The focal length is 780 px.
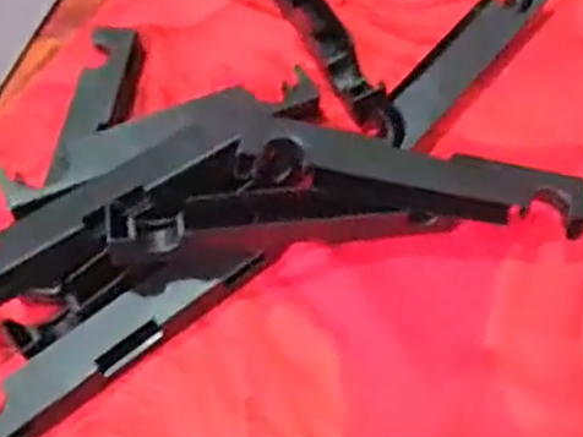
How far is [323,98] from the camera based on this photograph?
523 mm

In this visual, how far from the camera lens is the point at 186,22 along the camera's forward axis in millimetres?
569

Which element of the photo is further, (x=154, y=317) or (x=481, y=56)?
(x=481, y=56)

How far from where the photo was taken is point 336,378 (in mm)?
425

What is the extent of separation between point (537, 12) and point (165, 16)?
265 mm

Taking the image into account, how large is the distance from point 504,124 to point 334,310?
0.17m

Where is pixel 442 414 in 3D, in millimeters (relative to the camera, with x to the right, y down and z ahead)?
(79, 103, 407)

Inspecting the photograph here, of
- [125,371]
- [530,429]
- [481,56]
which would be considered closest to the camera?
[530,429]

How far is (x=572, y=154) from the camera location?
0.48 metres

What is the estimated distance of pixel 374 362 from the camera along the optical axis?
0.43m

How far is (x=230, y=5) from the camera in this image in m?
0.57

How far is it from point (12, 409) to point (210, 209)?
0.472ft

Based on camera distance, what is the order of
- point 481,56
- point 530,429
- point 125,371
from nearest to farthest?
point 530,429, point 125,371, point 481,56

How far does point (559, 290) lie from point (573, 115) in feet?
0.42

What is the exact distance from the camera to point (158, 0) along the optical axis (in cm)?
58.4

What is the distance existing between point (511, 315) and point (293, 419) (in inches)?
5.25

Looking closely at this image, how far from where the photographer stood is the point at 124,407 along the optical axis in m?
0.43

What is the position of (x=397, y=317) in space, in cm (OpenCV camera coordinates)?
(6.0, 5.6, 43.8)

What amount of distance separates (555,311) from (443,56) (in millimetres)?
179

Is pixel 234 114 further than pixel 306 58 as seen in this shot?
No

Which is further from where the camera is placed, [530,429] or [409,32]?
[409,32]

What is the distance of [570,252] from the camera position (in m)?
0.44

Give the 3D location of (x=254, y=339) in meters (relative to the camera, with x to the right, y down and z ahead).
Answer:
(-0.020, 0.067, 0.441)
